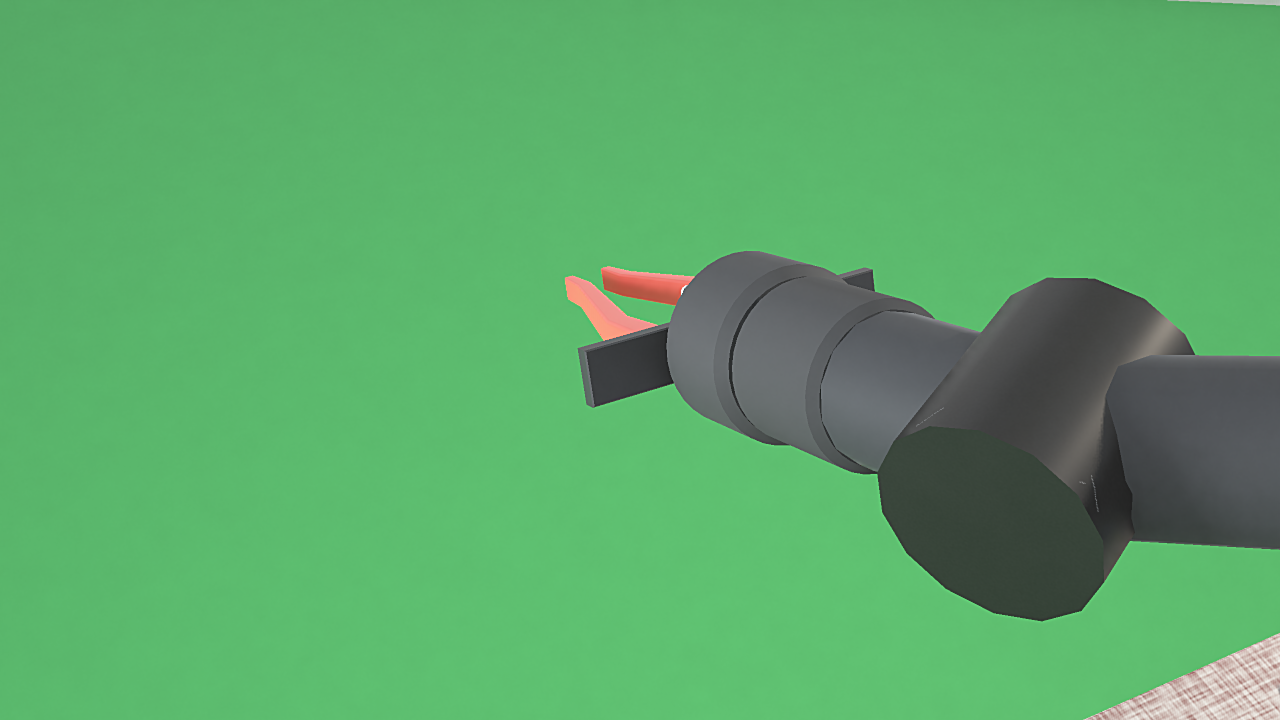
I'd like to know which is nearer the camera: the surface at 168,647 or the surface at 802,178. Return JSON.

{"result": "surface at 168,647"}

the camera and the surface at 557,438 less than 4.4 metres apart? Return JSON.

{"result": true}

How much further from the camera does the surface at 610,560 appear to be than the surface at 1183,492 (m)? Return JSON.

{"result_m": 1.8}

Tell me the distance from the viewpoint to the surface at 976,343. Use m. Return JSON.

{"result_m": 0.4}

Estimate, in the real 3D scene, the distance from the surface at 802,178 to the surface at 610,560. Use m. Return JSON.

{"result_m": 0.9}

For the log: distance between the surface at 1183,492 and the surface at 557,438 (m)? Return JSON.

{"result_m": 2.0}

